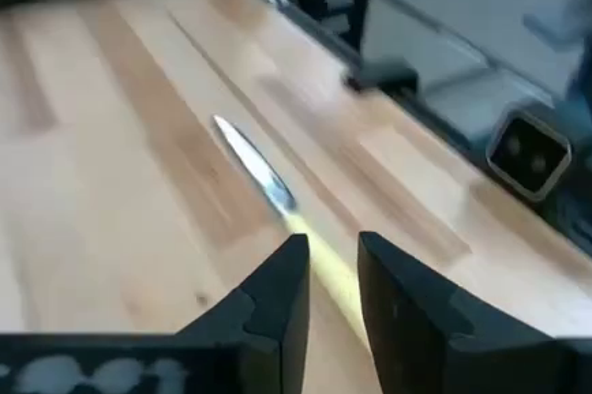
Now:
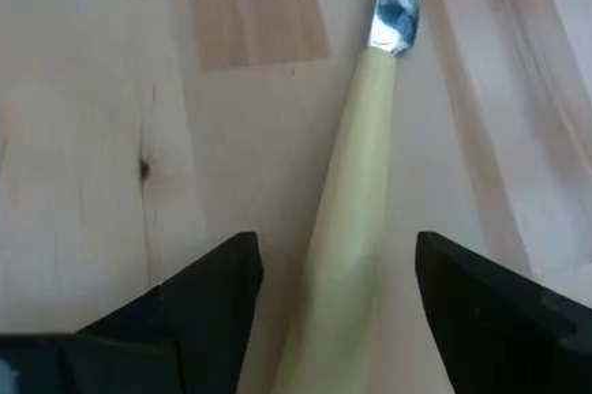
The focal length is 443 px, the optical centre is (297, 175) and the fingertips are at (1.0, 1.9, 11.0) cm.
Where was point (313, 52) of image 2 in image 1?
[264, 228]
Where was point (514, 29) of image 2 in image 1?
[366, 183]
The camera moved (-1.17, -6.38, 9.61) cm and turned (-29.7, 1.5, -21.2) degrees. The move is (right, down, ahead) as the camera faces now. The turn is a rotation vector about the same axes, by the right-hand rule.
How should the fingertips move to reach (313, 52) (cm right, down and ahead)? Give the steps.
In image 1: (264, 228)
Lens distortion: small
With the camera's turn undone = (264, 228) rotated by (29.7, -1.5, 21.2) degrees = (276, -26)
Parallax in y = -26 − 52 = -78 px
Pixels from centre = -26 − 175 = -201 px
Depth = (focal length × move down − pixels from centre × move ahead) ÷ parallax = (443 × (-6.38) − (-201) × 9.61) ÷ (-78) = (-2826.34 − (-1931.61)) ÷ (-78) = -894.73 ÷ (-78) = 11.5 cm
Right of the camera = (x − centre x) × depth ÷ focal length = (313 − 297) × 11.5 ÷ 443 = 0.4 cm
Down from the camera = (y − centre y) × depth ÷ focal length = (52 − 175) × 11.5 ÷ 443 = -3.2 cm
Offset = (right, down, depth) − fingertips = (0.4, -3.2, 11.5) − (1.0, 1.9, 11.0) = (-0.6, -5.1, 0.5) cm
Between the fingers? no
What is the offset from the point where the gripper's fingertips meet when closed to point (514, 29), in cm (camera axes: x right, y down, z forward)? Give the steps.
In image 1: (366, 183)
Lens distortion: small
With the camera's turn undone = (366, 183) rotated by (29.7, -1.5, 21.2) degrees = (399, -33)
Parallax in x = 399 − 514 = -115 px
Pixels from centre = 399 − 297 = 102 px
Depth = (focal length × move right − pixels from centre × move ahead) ÷ parallax = (443 × (-1.17) − 102 × 9.61) ÷ (-115) = (-518.31 − 980.22) ÷ (-115) = -1498.53 ÷ (-115) = 13.0 cm
Right of the camera = (x − centre x) × depth ÷ focal length = (514 − 297) × 13.0 ÷ 443 = 6.4 cm
Down from the camera = (y − centre y) × depth ÷ focal length = (29 − 175) × 13.0 ÷ 443 = -4.3 cm
Offset = (right, down, depth) − fingertips = (6.4, -4.3, 13.0) − (1.0, 1.9, 11.0) = (5.4, -6.2, 2.0) cm
Between the fingers? no
